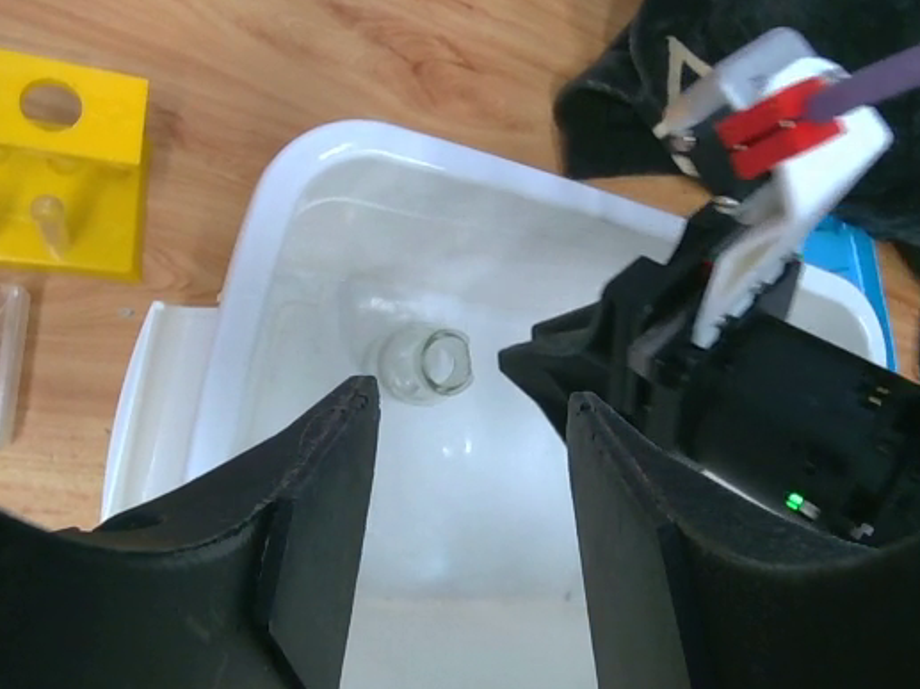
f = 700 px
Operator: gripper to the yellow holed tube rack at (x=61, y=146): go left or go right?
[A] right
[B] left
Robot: [B] left
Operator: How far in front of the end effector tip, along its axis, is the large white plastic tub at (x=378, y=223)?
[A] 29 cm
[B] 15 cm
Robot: [B] 15 cm
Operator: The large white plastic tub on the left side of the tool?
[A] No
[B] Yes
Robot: [B] Yes
